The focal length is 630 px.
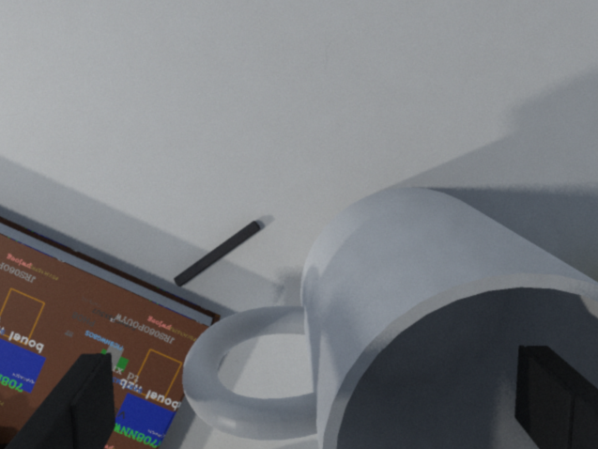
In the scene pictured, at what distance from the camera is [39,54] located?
226mm

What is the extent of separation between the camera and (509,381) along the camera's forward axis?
22.4 centimetres

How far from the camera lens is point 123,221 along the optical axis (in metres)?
0.240

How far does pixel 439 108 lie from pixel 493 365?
0.322ft

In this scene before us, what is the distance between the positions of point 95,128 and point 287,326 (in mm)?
101

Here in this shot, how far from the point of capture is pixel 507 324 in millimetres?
242

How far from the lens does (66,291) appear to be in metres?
0.228

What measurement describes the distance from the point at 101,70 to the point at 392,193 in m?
0.114

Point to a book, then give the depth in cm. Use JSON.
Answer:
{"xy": [26, 325], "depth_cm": 23.0}

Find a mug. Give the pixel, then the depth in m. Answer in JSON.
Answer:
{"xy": [448, 349], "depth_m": 0.251}

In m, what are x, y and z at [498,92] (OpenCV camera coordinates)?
(0.074, -0.049, 0.235)

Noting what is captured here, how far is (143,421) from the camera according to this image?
0.786 feet

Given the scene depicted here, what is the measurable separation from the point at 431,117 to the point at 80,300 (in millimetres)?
145

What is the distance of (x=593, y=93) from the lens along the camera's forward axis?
0.236 metres

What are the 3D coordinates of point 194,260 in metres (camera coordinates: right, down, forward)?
(-0.040, 0.014, 0.244)

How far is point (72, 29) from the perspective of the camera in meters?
0.225
